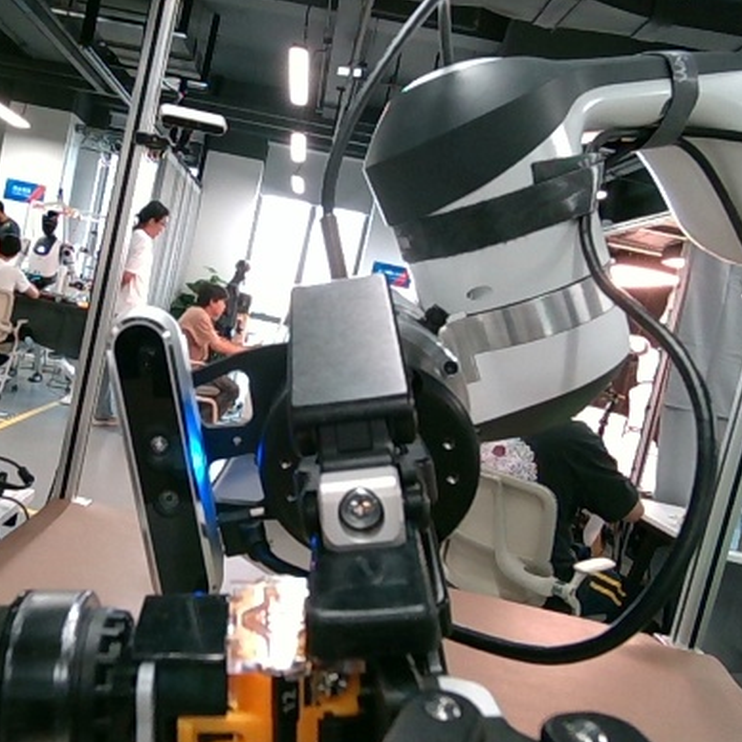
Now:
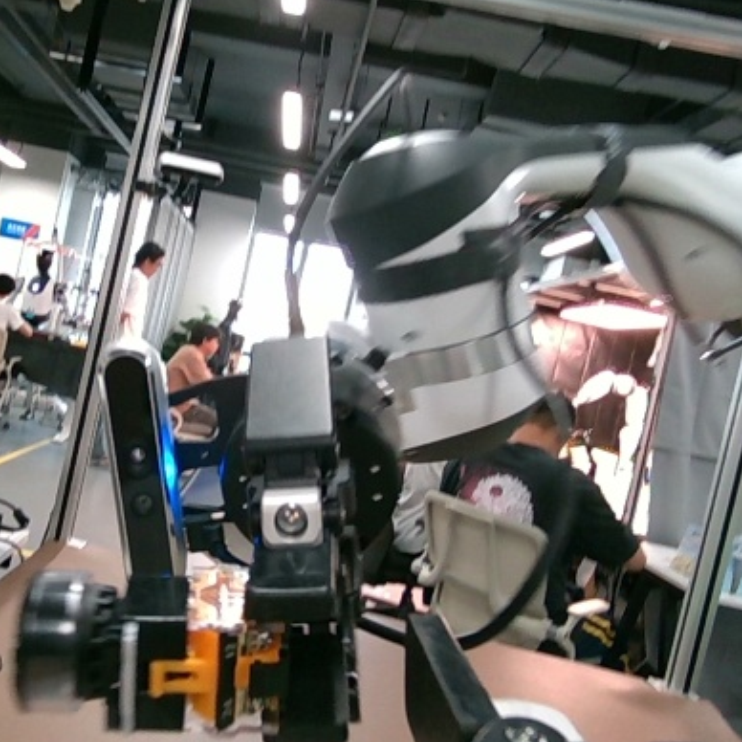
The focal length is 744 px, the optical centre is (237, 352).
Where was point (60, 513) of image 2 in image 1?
[64, 471]
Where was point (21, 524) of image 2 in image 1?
[27, 483]
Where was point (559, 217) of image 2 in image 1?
moved
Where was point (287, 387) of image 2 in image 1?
moved
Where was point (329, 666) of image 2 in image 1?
moved
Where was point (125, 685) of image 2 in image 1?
moved
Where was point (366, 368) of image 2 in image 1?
moved
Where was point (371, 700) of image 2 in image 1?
hidden
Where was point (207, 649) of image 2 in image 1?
moved
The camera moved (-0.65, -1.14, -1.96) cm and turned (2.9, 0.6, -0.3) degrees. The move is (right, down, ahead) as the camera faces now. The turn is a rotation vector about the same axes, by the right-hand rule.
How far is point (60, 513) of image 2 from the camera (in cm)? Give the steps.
In image 1: (64, 471)
Lens distortion: small
Without the rotation = (64, 471) rotated by (-2.9, -0.6, 0.3) degrees = (53, 509)
Shift in x = 53 - 60 = -7 px, too small to triangulate
Depth by eye: about 138.6 cm
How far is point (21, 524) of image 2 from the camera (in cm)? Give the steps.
In image 1: (27, 483)
Lens distortion: small
Without the rotation = (27, 483) rotated by (-2.9, -0.6, 0.3) degrees = (16, 522)
Shift in x = 16 - 21 = -5 px, too small to triangulate
Depth by eye: about 137.5 cm
